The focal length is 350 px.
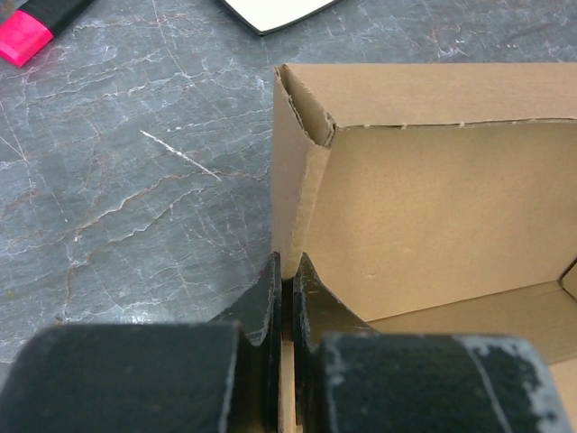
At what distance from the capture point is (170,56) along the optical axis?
273 millimetres

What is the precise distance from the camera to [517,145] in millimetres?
188

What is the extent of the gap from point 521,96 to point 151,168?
0.221m

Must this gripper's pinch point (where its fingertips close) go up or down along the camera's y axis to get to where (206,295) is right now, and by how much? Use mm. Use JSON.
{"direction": "down", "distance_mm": 33}

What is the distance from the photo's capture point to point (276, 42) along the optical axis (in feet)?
0.973

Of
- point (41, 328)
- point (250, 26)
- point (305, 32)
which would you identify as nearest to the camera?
point (41, 328)

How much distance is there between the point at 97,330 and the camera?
1.34 inches

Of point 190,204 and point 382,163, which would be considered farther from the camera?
point 190,204

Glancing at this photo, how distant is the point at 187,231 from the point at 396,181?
0.471 ft

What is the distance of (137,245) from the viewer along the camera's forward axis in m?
0.235

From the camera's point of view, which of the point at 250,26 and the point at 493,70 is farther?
the point at 250,26

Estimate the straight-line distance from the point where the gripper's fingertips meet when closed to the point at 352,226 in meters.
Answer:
0.054

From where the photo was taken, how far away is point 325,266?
0.201 m

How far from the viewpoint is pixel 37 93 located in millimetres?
245

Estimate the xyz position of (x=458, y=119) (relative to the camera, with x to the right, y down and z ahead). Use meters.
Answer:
(0.048, -0.029, 0.102)

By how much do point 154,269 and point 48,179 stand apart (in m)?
0.093

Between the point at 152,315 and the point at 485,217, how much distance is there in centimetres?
21.8

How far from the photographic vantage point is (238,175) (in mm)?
262

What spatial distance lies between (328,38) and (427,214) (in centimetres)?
19.6

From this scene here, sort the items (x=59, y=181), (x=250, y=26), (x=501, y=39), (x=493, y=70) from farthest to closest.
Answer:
1. (x=501, y=39)
2. (x=250, y=26)
3. (x=59, y=181)
4. (x=493, y=70)

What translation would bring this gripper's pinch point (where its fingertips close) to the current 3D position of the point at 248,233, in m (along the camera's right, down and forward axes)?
(-0.030, -0.008, 0.104)

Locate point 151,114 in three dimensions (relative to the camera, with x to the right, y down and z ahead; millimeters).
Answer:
(-104, -76, 259)

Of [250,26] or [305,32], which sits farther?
[305,32]

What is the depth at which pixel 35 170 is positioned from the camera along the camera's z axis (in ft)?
0.763

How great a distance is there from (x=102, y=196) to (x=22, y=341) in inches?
3.88

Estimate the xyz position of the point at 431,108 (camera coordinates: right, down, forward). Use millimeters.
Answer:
(42, -33, 106)

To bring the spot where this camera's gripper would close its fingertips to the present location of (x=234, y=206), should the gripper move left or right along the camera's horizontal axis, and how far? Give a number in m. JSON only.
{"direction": "left", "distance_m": 0.041}
